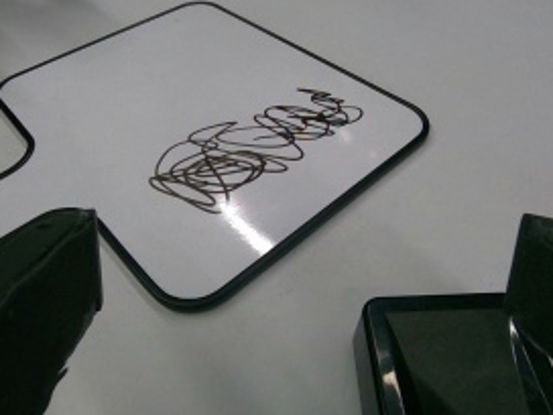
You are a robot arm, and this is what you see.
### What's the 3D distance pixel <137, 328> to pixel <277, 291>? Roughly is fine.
about 0.05 metres

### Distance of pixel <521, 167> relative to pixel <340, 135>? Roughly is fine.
about 0.09 metres

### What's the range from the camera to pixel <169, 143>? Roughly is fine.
about 0.22 metres

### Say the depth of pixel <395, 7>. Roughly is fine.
about 0.31 metres

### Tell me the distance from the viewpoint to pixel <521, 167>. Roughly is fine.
about 0.21 metres

